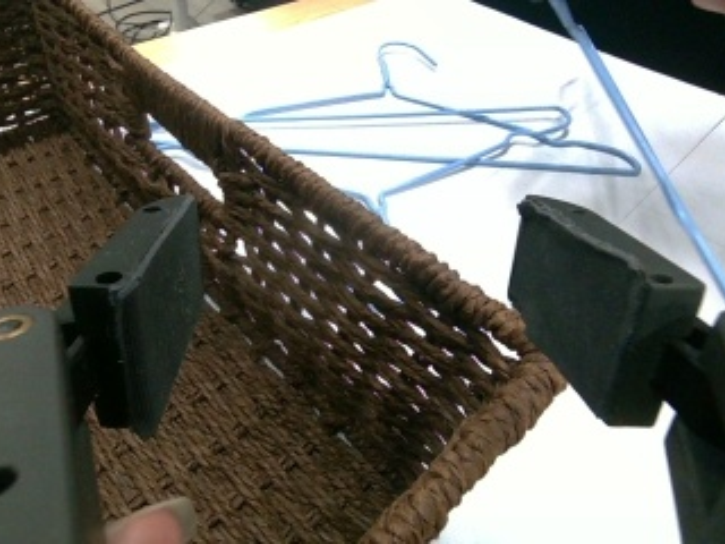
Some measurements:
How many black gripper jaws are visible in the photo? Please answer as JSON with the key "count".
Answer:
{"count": 2}
By how much does the camera's distance to the spot at (363, 69) exceed its distance to the spot at (336, 275) in cm? Tell me briefly.
Answer:
Roughly 30.9 centimetres.
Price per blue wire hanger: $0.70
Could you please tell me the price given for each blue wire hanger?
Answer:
The price given for each blue wire hanger is $0.70.
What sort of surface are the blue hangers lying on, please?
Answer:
A flat white surface
closer to camera: the spot at (630, 352) or the spot at (329, 48)? Answer in a sentence.
Answer:
The spot at (630, 352) is closer to the camera.
Relative to the camera, is the spot at (214, 386) farther off than the woven wall at (345, 282)? Return a boolean.
Answer:
true
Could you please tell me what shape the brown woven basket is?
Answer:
Rectangular, with an open top
